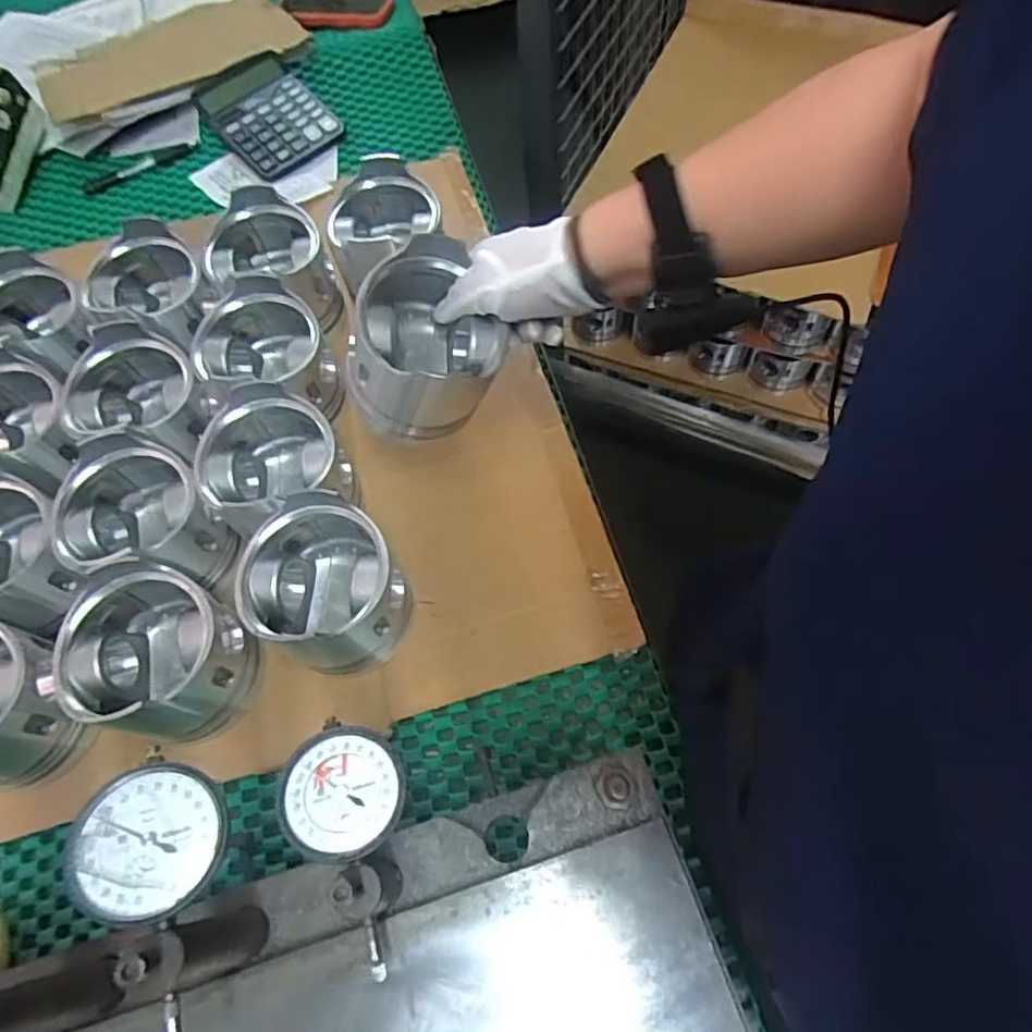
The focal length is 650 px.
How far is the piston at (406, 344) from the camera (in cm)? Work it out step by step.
Opposite edges: (429, 233), (429, 439)
True span ≈ 14.3 cm
Span in pixels = 439 - 233 = 206 px
Depth = focal length * true span / span in pixels = 650 * 14.3 / 206 = 45.1 cm
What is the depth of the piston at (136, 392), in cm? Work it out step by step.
Opposite edges: (63, 400), (208, 400)
True span ≈ 12.0 cm
Span in pixels = 208 - 63 = 145 px
Depth = focal length * true span / span in pixels = 650 * 12.0 / 145 = 53.8 cm
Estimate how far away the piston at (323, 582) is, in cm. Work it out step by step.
Opposite edges: (249, 540), (407, 627)
True span ≈ 13.0 cm
Span in pixels = sqrt((407 - 249)^2 + (627 - 540)^2) = 180 px
Depth = focal length * true span / span in pixels = 650 * 13.0 / 180 = 46.9 cm
